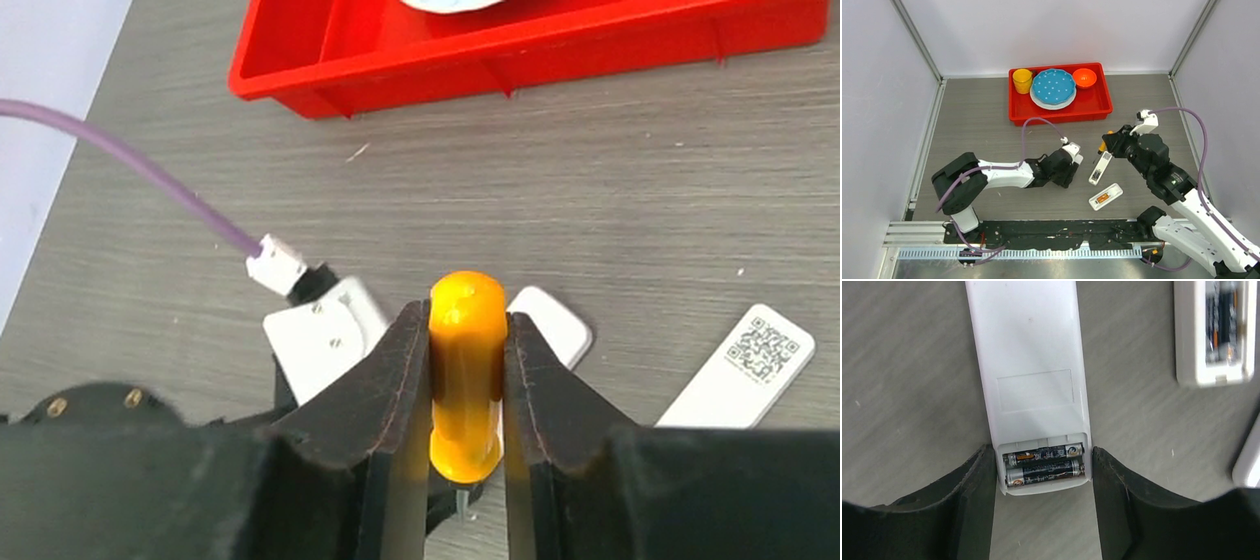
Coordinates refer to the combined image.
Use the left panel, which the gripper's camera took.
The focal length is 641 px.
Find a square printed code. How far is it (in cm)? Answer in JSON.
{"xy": [743, 363], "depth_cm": 32.1}
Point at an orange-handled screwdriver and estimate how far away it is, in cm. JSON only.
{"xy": [467, 408], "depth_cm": 13.4}
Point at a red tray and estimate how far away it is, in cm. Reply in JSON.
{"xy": [578, 41], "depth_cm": 37.4}
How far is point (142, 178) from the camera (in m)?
0.639
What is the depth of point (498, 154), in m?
0.456
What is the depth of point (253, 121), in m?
0.590
